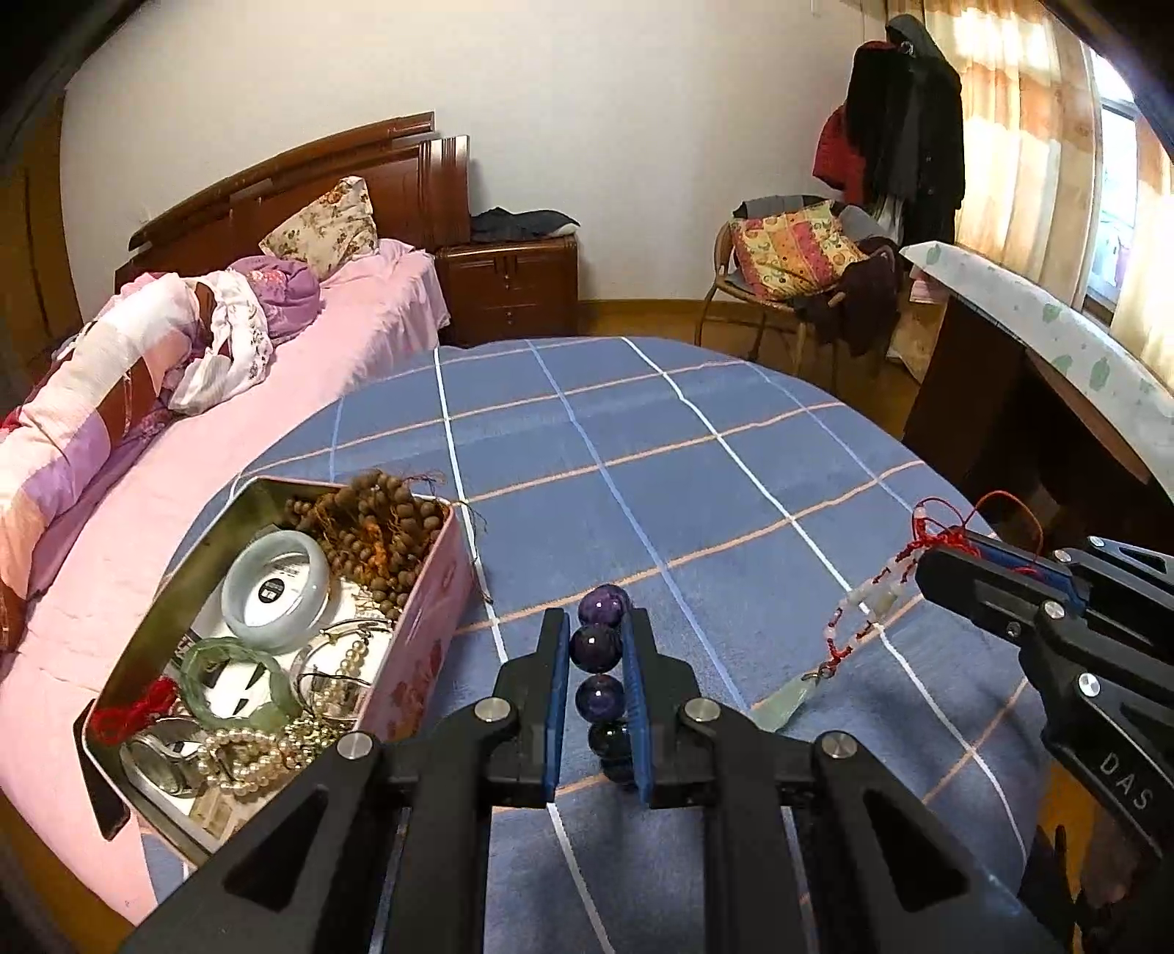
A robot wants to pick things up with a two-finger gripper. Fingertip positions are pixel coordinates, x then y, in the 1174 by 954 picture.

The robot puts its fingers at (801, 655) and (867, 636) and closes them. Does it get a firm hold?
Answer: No

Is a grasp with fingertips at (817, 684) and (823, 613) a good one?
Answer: Yes

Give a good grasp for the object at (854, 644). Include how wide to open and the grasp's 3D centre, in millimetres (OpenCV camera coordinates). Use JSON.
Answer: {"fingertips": [[812, 615], [863, 669]], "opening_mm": 39, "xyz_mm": [120, 65, 190]}

